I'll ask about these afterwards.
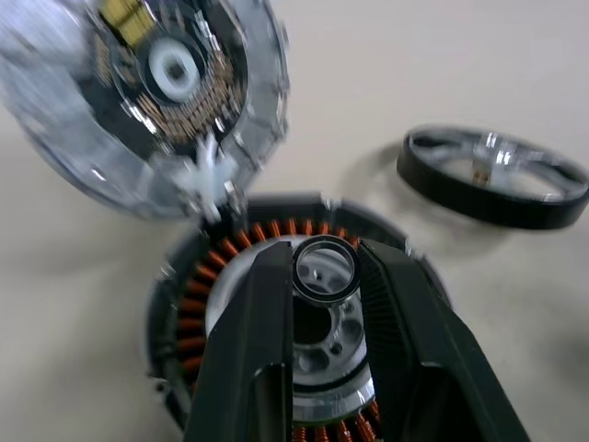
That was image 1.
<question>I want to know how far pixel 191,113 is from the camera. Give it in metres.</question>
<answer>0.119 m</answer>
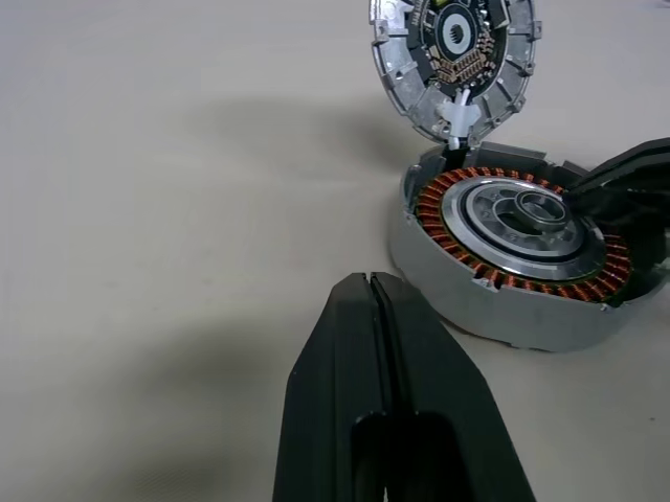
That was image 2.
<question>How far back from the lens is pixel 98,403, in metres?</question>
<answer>0.108 m</answer>
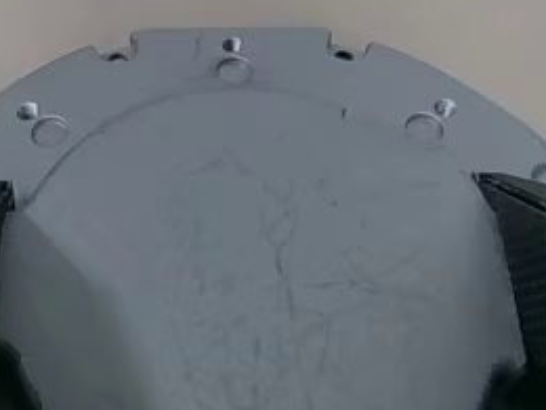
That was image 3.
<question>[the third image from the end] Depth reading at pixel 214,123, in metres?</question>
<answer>0.124 m</answer>
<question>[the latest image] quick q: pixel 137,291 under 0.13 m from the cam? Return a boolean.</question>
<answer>true</answer>
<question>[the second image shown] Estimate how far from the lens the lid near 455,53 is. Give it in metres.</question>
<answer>0.172 m</answer>
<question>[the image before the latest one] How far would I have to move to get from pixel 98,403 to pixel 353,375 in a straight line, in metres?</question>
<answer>0.082 m</answer>
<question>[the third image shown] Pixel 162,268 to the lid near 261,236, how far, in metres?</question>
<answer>0.012 m</answer>
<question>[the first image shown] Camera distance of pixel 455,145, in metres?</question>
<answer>0.191 m</answer>
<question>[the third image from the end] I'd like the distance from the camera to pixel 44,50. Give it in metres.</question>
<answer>0.085 m</answer>
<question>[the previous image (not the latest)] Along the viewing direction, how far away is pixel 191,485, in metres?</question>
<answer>0.093 m</answer>
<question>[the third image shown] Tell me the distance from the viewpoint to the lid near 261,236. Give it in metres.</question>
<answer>0.094 m</answer>
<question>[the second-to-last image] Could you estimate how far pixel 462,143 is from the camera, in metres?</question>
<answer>0.174 m</answer>
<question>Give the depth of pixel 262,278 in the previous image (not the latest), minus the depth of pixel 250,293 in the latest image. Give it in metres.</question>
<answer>0.054 m</answer>
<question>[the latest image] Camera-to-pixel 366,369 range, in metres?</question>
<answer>0.089 m</answer>
